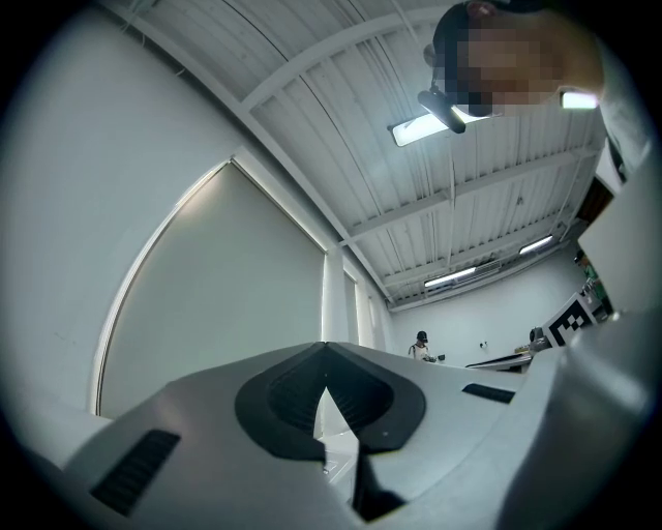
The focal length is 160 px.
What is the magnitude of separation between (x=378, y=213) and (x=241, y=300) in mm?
1954

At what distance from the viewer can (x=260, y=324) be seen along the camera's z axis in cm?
95.6

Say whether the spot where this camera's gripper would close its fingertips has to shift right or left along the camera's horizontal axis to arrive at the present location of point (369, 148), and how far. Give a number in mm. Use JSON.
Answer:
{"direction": "right", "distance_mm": 403}

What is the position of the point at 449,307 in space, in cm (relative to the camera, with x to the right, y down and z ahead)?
(325.5, 116.8, 357.5)

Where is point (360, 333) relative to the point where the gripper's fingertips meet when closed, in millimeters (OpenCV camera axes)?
(484, 1065, 2283)

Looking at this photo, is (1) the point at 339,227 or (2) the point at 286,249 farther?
(1) the point at 339,227

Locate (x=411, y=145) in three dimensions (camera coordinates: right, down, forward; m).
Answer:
(0.860, -1.277, 1.305)

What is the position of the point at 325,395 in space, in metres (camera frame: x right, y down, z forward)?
(-0.045, 1.198, 1.180)

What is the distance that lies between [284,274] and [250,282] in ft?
1.219

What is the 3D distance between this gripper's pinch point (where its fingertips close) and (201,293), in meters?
0.912

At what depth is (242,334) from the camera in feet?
2.692

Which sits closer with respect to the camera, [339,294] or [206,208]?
[206,208]

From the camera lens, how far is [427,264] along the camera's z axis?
306.7cm

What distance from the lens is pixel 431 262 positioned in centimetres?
303.4

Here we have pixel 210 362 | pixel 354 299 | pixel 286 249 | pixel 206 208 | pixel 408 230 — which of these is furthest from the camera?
pixel 354 299

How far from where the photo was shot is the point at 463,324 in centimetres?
318.7

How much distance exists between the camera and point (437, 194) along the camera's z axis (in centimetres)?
173.5

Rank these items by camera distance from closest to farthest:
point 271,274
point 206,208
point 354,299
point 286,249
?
point 206,208 < point 271,274 < point 286,249 < point 354,299

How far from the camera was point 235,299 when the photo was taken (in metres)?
0.861

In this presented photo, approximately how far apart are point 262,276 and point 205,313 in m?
0.491

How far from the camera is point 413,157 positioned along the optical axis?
1415mm

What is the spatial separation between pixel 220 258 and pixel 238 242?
0.195 metres

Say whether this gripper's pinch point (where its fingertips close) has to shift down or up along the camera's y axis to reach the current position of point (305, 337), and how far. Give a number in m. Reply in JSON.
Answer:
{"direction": "down", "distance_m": 0.590}

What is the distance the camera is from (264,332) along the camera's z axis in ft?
3.146

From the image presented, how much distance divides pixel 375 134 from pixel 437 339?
455.4 centimetres

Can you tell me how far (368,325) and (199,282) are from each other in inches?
93.43

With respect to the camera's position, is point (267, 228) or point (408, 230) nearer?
point (267, 228)
